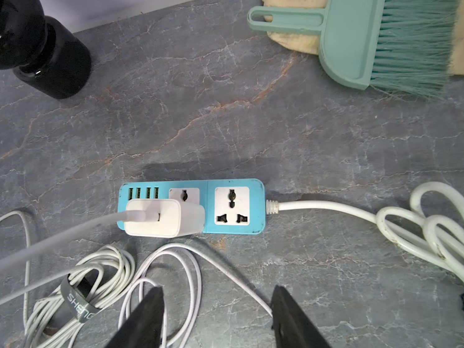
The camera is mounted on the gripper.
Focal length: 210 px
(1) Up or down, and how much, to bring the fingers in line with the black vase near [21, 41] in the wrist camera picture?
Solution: 116mm up
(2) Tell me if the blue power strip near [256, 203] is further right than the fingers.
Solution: yes
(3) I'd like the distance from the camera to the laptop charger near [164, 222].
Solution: about 151mm
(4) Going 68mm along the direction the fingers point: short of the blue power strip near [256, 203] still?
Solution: yes
